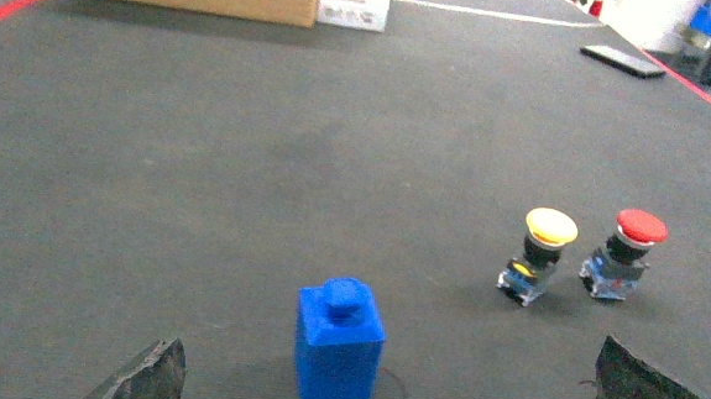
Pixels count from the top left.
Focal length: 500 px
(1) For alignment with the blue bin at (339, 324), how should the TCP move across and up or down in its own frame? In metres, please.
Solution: Go 0.012m left and 0.114m down.
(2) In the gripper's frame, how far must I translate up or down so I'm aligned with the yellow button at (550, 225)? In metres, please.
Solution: Go 0.110m down.
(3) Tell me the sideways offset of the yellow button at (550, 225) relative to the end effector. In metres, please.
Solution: Roughly 0.152m right.
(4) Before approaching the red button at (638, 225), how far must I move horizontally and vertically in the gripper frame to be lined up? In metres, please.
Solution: Shift 0.232m right and 0.118m down.
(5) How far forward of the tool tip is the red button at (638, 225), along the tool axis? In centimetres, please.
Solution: 28.4cm ahead.
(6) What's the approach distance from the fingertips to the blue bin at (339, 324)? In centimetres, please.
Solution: About 15.4cm.
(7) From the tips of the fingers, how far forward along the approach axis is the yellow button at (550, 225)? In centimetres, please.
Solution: Close to 26.9cm.
